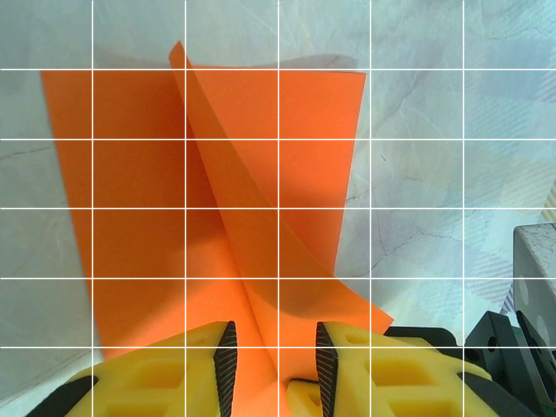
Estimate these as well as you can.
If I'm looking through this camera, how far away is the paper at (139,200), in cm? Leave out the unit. 8.3
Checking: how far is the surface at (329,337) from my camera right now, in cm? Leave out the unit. 7.8
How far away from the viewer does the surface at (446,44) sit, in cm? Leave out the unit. 15.4
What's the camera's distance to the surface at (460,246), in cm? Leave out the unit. 27.7
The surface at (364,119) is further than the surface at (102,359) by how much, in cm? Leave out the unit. 4.1
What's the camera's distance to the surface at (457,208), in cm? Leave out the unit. 23.9
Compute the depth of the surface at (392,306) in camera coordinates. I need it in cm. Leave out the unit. 22.0
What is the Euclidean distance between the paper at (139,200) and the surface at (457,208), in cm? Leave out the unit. 22.6
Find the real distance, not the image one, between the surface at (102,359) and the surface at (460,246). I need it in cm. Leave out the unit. 27.3
